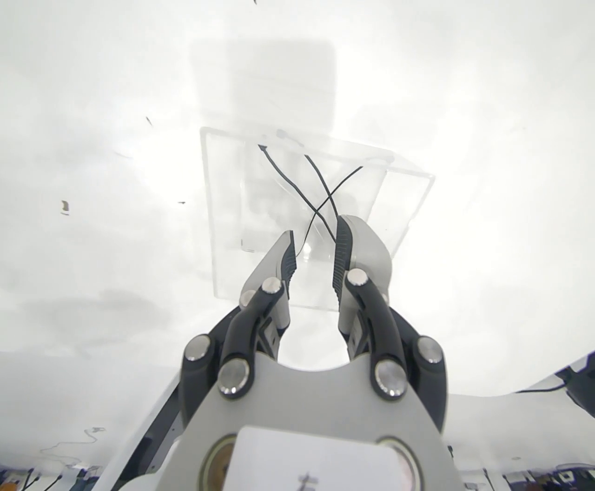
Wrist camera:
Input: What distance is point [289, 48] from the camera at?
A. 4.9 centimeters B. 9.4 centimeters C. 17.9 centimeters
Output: B
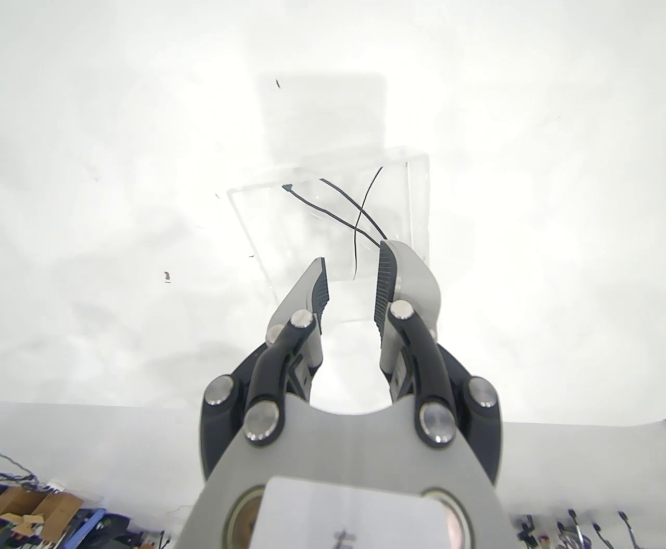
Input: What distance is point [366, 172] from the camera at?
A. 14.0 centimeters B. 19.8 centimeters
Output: A
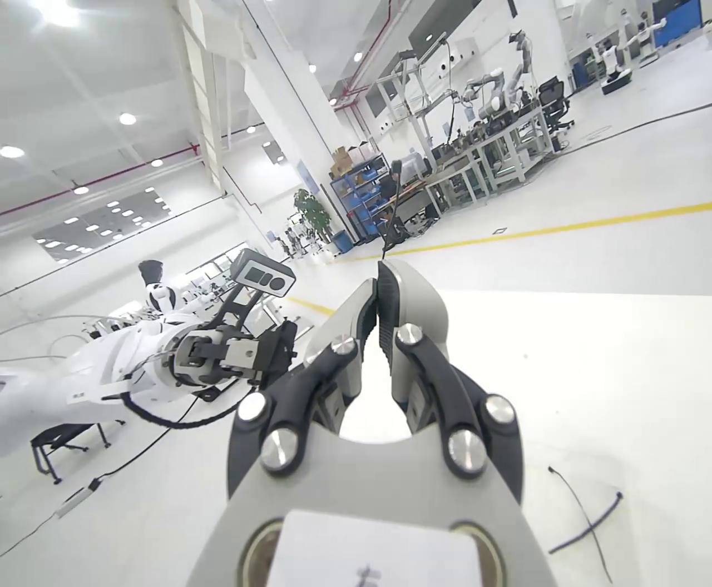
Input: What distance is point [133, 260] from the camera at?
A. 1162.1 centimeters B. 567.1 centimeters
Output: B
